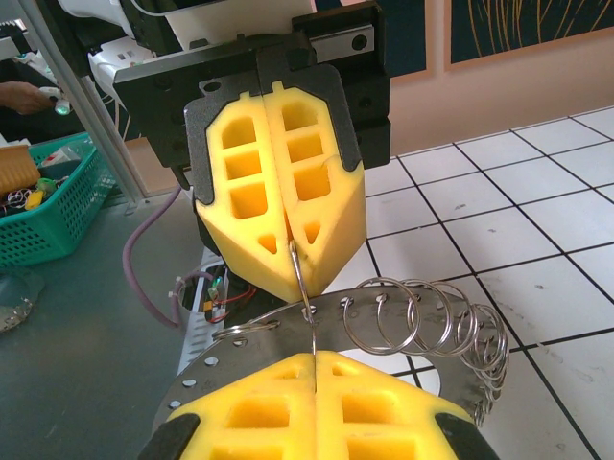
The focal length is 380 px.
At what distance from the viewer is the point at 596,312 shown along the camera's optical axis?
0.35 m

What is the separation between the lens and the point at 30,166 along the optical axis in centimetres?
65.5

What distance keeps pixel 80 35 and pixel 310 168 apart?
0.40 meters

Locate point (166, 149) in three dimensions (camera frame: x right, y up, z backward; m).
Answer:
(-0.058, 0.035, -0.155)

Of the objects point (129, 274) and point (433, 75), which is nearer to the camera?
point (129, 274)

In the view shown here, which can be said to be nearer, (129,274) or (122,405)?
(129,274)

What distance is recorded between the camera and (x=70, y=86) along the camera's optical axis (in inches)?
23.70

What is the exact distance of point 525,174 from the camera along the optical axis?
1.773ft

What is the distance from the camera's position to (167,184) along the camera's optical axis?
74.7 centimetres

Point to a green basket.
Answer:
(38, 212)

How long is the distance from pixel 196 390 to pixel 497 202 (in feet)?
1.62

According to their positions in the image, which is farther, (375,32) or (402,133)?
(402,133)

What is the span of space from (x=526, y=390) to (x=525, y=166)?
0.37 meters

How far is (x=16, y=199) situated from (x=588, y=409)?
751mm

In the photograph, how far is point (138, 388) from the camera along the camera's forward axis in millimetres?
390

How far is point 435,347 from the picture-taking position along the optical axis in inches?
4.59

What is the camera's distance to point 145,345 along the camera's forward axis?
43.5 cm

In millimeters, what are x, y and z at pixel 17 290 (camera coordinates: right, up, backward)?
(-432, -85, -561)
